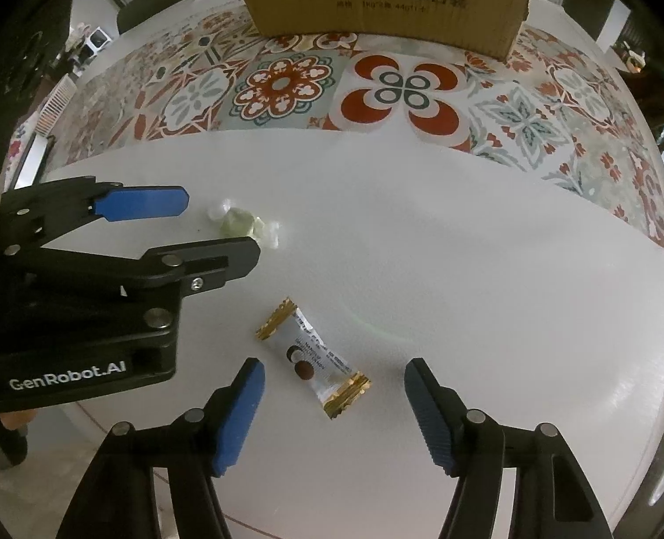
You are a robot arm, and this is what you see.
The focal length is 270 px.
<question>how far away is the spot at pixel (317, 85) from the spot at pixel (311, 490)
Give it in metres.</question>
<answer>0.256</answer>
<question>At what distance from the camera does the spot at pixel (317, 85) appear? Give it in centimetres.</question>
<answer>16.1</answer>
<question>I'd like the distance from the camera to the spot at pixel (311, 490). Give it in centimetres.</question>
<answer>11.0</answer>
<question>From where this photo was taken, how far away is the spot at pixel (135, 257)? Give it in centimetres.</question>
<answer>15.9</answer>
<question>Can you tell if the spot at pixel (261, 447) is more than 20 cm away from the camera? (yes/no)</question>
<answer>No.</answer>
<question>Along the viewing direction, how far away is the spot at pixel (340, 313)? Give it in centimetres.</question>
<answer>12.8</answer>
